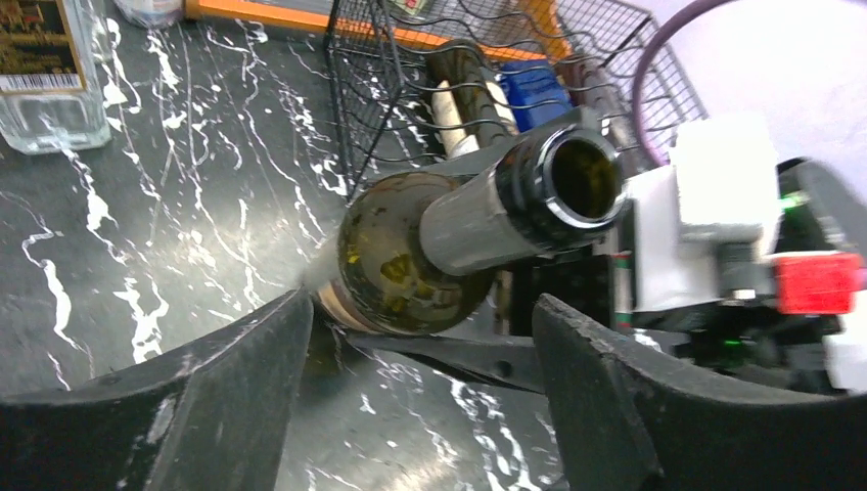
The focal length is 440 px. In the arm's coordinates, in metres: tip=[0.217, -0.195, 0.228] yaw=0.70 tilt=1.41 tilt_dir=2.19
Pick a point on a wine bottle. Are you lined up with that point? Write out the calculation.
Wine bottle: at (399, 278)
Where the gripper would land if lowered straight down: (418, 302)
Error right in the image ≈ 0.002 m
Error up in the image ≈ 0.019 m
Image right, in the arm's axes = (cos(yaw), sin(yaw)) = (cos(0.70), sin(0.70)) = (0.765, 0.644)
Image up, in the arm's axes = (-sin(yaw), cos(yaw)) = (-0.644, 0.765)
Move = error right · image right + error up · image up = 0.002 · (0.765, 0.644) + 0.019 · (-0.644, 0.765) = (-0.011, 0.016) m
New position = tip + move = (0.217, -0.195) + (-0.011, 0.016) = (0.206, -0.179) m
Length of the move = √((-0.011)² + 0.016²) = 0.019 m
Lined up (within 0.02 m)? 0.019 < 0.02, so yes
